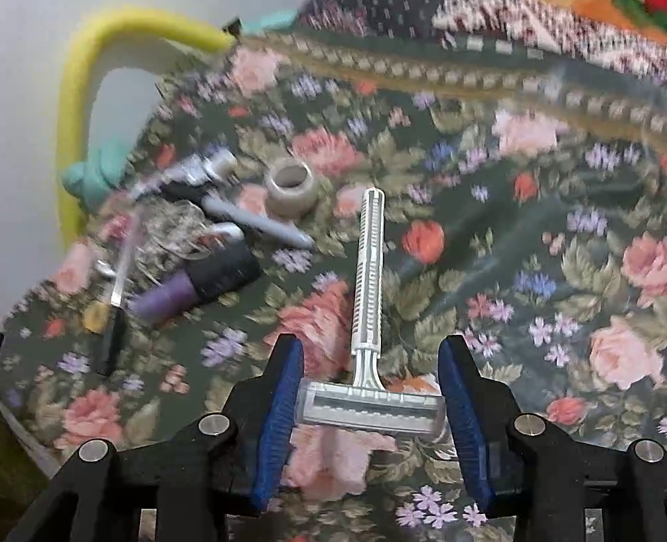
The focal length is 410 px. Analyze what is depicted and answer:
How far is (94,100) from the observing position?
753 mm

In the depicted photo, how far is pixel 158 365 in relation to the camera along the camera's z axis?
22.8 centimetres

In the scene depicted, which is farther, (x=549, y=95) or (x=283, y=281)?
(x=549, y=95)

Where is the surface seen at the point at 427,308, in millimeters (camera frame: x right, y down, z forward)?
(54, 22, 230)

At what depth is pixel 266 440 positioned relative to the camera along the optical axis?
0.076m

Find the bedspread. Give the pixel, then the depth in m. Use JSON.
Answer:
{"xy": [610, 286], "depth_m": 0.205}

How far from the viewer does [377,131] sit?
0.321 metres

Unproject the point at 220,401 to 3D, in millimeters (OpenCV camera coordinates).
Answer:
(-58, 67, 197)

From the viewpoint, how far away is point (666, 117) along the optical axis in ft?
0.718

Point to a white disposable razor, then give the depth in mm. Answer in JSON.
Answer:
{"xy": [368, 273], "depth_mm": 163}

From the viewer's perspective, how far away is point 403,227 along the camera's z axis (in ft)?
0.782

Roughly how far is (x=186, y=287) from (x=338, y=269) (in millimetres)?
94

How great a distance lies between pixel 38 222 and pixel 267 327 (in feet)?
2.780

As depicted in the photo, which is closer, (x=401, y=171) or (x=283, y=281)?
(x=283, y=281)

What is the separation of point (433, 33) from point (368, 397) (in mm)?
354

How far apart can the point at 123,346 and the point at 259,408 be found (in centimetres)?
21.0

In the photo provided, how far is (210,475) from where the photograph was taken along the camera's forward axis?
0.067m

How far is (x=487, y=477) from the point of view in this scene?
0.066 meters

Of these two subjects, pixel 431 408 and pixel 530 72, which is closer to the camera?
pixel 431 408
